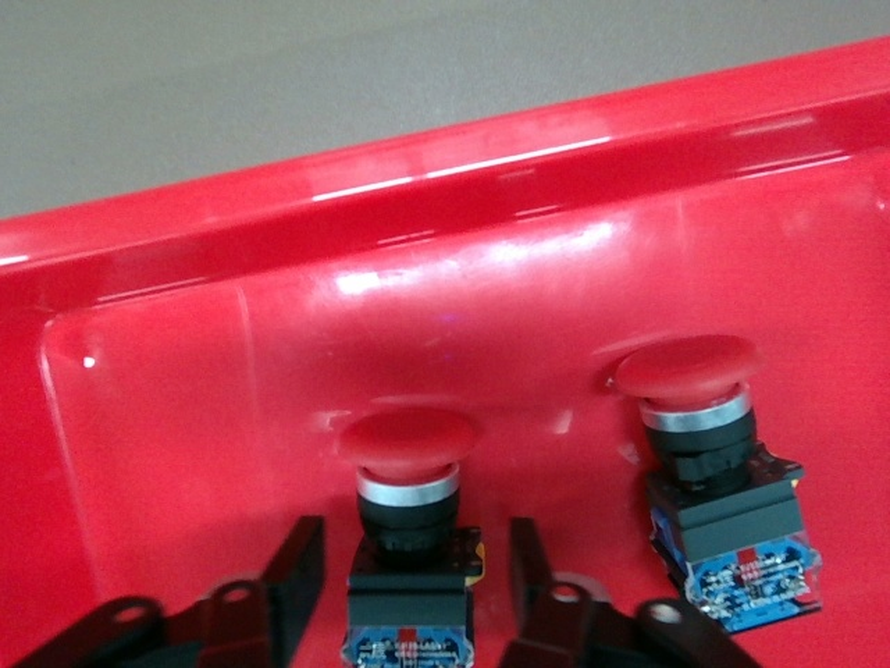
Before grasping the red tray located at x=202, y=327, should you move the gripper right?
no

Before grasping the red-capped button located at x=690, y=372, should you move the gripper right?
yes

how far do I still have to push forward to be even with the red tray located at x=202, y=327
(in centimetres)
1.2

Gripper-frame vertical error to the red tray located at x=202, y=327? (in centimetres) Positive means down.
-6.5

